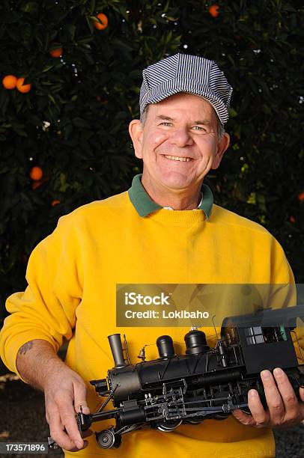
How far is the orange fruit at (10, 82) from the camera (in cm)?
310.4
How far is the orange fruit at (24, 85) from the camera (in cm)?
310.4
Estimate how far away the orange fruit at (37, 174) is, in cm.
333.8
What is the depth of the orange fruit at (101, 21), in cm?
323.8
